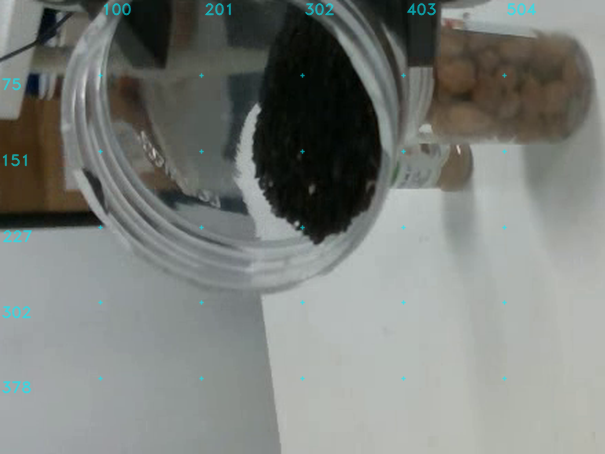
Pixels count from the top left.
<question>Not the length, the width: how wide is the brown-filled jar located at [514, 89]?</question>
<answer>0.055 m.</answer>
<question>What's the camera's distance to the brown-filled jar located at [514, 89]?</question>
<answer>0.416 m.</answer>
